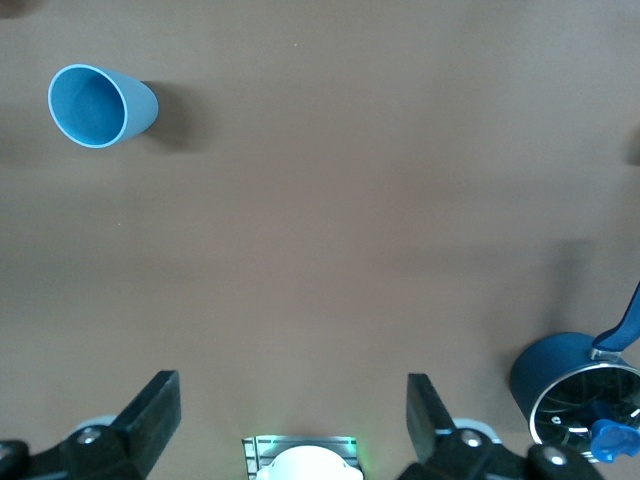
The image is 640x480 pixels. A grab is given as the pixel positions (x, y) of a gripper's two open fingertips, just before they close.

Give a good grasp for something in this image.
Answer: [[92, 60], [112, 150]]

